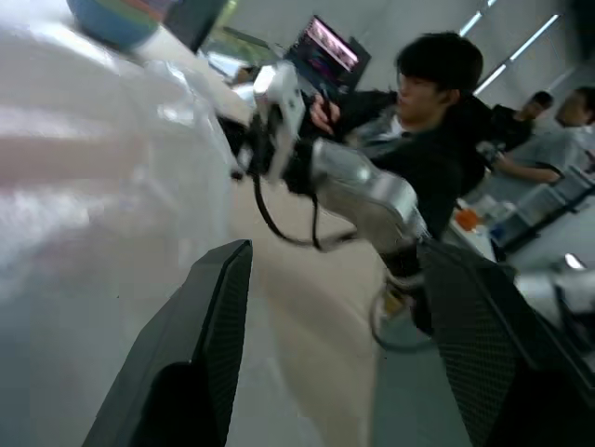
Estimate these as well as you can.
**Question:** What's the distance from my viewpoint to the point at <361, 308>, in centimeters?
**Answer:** About 47.3 centimeters

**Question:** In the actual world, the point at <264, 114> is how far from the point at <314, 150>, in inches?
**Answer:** About 2.5 inches

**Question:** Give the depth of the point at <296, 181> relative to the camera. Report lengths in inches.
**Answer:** About 14.5 inches

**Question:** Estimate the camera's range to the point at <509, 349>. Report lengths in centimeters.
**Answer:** About 6.1 centimeters

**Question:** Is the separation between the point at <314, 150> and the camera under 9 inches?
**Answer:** No

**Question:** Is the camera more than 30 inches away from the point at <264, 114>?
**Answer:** No

